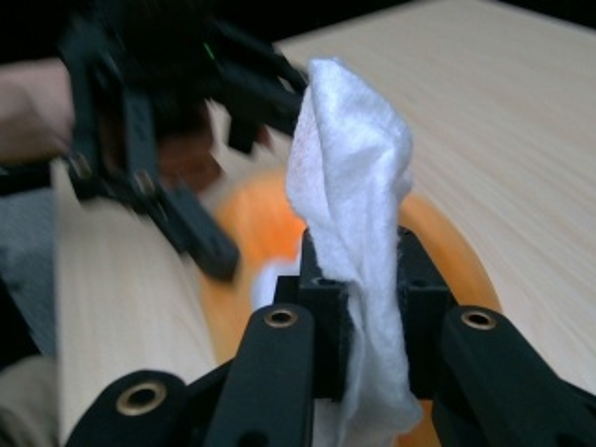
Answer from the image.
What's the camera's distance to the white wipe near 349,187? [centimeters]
The depth is 8.3 cm.
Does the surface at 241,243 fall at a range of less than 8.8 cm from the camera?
No.
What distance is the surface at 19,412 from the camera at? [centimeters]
I'd estimate 31.5 cm.
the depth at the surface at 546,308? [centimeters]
Looks like 21.9 cm.
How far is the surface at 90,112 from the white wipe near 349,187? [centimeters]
Estimated: 12.5 cm.
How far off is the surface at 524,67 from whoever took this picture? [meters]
It's about 0.418 m away.
